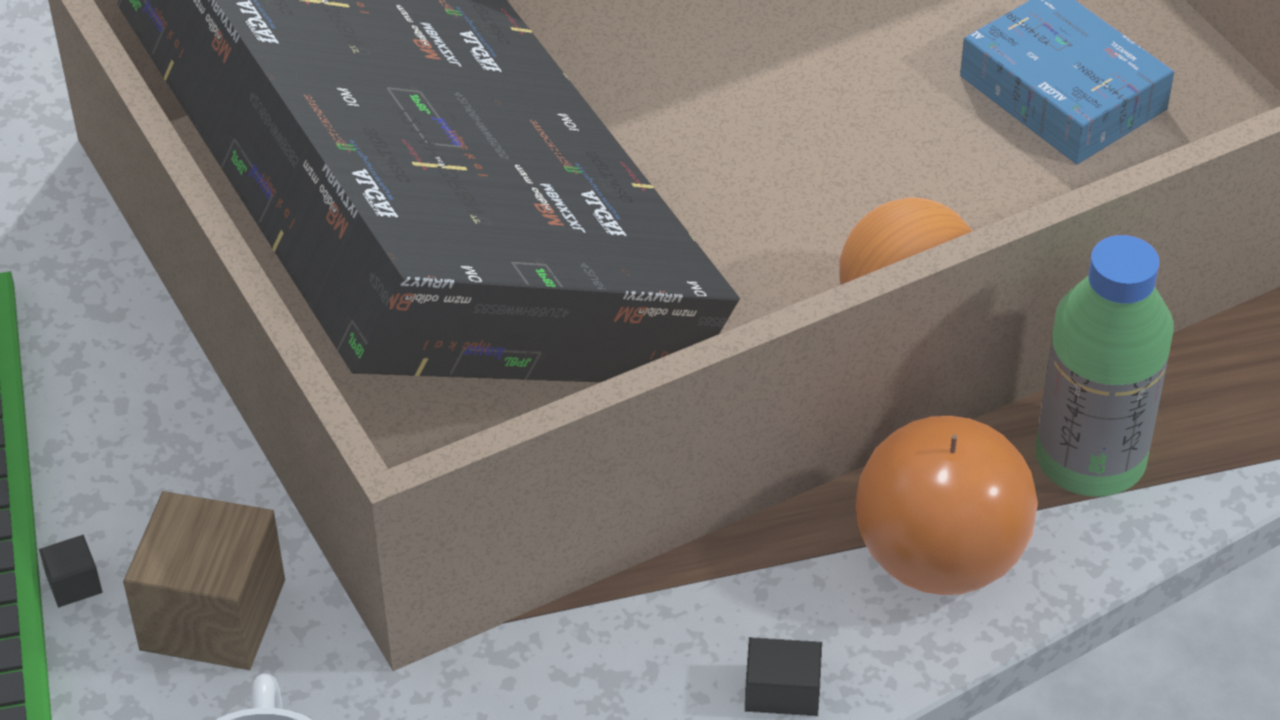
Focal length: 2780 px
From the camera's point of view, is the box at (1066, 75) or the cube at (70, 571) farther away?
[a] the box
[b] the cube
[a] the box

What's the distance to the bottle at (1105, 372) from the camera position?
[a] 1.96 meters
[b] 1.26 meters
[b] 1.26 meters

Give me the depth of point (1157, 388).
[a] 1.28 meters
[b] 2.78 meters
[a] 1.28 meters

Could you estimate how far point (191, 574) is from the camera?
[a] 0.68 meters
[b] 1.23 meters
[b] 1.23 meters

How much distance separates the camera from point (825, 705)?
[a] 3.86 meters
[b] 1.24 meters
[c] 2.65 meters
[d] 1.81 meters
[b] 1.24 meters

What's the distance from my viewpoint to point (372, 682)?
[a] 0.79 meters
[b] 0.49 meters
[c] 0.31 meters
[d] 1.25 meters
[d] 1.25 meters

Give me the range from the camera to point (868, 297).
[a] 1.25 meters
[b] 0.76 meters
[a] 1.25 meters

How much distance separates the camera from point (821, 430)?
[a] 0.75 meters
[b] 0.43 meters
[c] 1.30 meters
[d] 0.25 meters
[c] 1.30 meters

